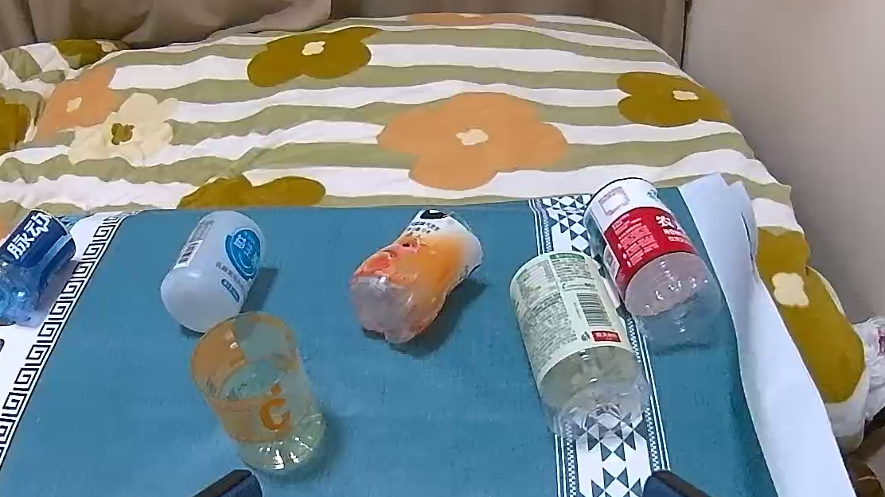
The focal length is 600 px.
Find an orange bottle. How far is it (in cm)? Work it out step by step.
Pixel: (415, 281)
Edge pixels: (362, 328), (465, 226)
Apparent span = √((465 − 362)² + (328 − 226)²) = 145 px
Actual span ≈ 9.6 cm
Depth = focal length × actual span / apparent span = 600 × 9.6 / 145 = 39.7 cm
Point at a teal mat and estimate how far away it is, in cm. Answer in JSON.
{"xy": [423, 420], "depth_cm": 36.1}
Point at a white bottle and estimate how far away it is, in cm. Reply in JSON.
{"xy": [212, 281], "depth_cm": 37.4}
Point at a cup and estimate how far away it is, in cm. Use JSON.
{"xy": [260, 392], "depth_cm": 28.7}
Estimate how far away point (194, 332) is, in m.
0.411
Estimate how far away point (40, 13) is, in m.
1.174
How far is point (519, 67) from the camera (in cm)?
103.9
